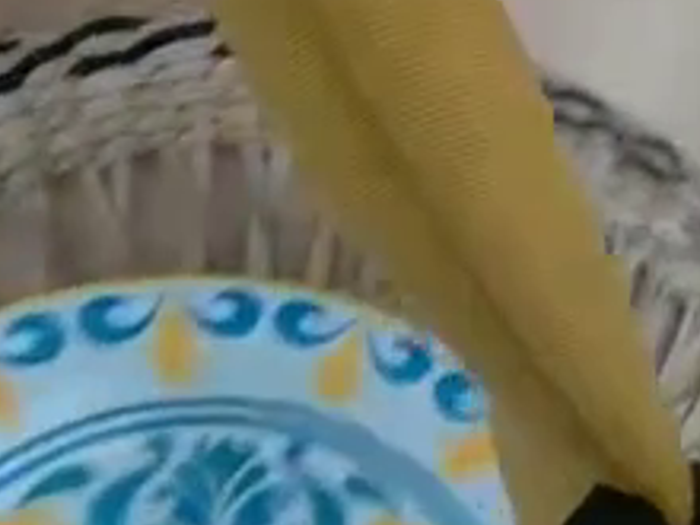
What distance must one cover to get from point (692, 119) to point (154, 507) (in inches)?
6.52

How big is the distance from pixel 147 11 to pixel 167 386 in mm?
84

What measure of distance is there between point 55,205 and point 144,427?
5.2cm

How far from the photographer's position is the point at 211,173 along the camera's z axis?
9.64 inches

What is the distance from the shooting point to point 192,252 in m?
0.243

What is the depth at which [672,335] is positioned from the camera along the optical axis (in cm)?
26.2

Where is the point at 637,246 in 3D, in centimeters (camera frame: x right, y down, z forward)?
(7.5, -0.4, 26.0)

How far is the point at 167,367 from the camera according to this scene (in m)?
0.228

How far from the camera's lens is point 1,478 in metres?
0.224

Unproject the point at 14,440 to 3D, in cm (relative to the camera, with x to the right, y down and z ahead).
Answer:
(-6.6, 3.6, 22.4)

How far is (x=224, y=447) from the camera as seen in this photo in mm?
231

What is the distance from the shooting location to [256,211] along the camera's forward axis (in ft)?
0.807

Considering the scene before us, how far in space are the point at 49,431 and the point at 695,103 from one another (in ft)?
0.581

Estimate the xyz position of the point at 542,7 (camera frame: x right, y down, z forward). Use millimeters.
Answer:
(50, -65, 264)

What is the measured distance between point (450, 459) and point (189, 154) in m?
0.090

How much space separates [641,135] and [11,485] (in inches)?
6.62

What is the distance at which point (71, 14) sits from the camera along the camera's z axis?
0.799 feet

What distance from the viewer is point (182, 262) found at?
0.243m
